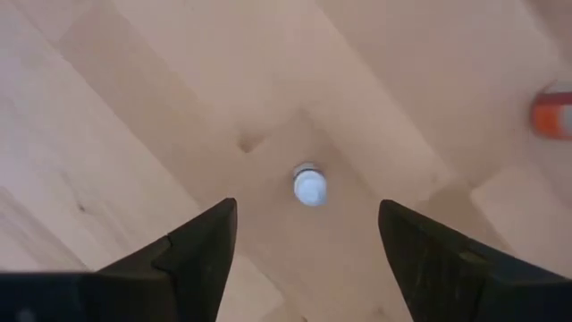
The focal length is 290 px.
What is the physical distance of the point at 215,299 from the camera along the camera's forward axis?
8.5 cm

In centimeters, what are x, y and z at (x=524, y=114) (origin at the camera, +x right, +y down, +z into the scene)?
(14.9, -3.0, 18.0)

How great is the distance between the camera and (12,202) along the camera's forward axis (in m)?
0.20

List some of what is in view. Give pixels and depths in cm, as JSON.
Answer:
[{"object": "white-capped bottle", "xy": [309, 187], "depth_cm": 15.3}]

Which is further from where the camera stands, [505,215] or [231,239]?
[505,215]

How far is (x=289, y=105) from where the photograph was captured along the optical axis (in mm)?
182

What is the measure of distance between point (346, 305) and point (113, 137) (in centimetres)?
19.5

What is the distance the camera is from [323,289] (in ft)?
0.66

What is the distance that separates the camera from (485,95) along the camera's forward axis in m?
0.18

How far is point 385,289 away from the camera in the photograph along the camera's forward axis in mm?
201

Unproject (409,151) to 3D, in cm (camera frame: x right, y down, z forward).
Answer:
(7.9, -0.7, 18.5)

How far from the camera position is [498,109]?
180 mm

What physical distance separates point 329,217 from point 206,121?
0.334 ft

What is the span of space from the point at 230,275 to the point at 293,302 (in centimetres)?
4.9

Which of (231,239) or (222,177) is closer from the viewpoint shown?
(231,239)

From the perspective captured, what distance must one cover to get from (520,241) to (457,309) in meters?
0.17

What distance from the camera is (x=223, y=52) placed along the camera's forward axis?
178mm
